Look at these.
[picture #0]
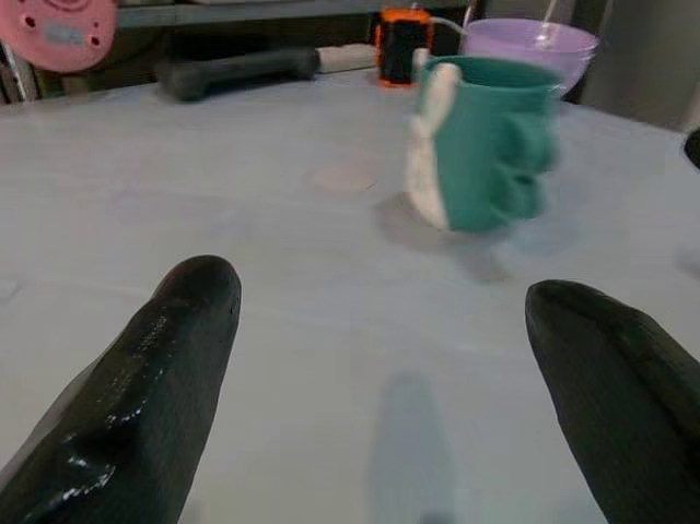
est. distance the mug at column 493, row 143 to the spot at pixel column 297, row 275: 12.7 centimeters
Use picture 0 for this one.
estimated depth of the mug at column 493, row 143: 23.8 centimeters
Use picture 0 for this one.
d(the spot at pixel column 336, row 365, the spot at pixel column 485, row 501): 7.8 centimeters
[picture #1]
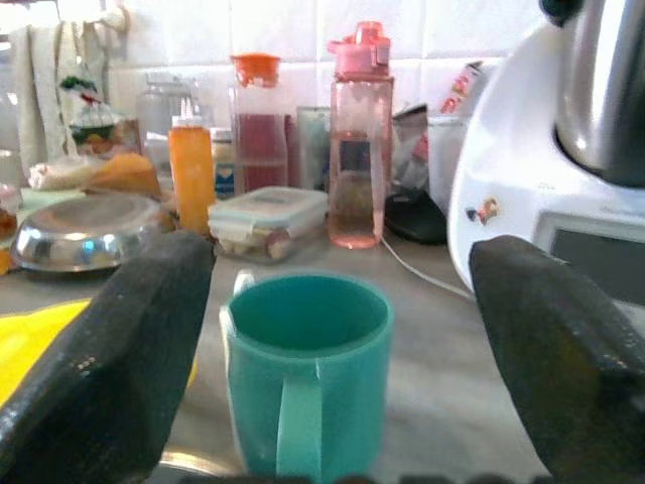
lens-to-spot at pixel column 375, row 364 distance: 17.9 centimeters
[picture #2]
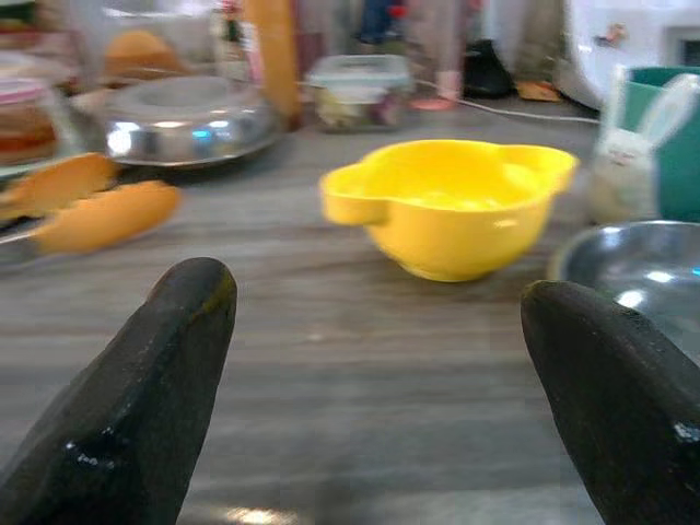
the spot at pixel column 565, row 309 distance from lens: 8.7 centimeters
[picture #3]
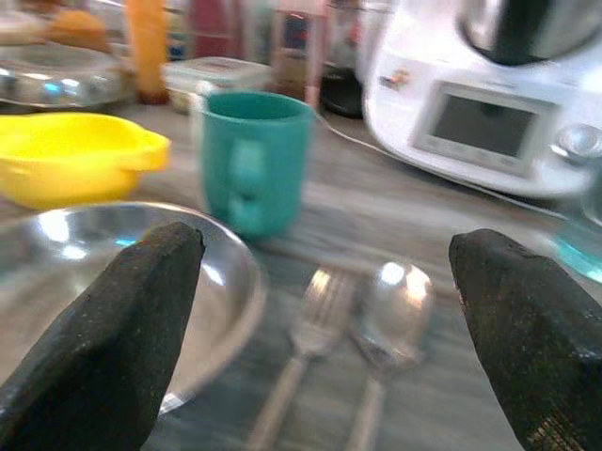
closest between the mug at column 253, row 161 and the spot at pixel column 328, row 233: the mug at column 253, row 161
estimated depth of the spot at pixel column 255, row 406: 17.0 centimeters
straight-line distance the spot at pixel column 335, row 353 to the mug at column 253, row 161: 11.7 centimeters
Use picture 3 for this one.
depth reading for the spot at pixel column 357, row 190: 38.8 centimeters
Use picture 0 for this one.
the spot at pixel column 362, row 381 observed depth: 18.7 centimeters
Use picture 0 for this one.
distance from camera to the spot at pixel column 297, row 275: 24.5 centimeters
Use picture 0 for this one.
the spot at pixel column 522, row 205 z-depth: 24.5 centimeters
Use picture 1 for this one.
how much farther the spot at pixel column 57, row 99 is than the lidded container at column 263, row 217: 52.6 centimeters
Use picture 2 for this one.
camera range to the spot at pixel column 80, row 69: 71.7 centimeters
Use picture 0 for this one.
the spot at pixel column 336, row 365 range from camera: 19.4 centimeters
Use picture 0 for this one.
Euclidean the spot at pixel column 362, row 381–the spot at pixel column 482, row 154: 14.0 centimeters
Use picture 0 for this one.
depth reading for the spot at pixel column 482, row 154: 24.3 centimeters
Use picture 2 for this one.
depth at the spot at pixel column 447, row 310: 23.5 centimeters
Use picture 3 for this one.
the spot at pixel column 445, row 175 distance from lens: 41.6 centimeters
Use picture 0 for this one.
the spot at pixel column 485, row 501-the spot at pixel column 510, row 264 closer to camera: the spot at pixel column 485, row 501
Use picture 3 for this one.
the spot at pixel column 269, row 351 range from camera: 19.7 centimeters
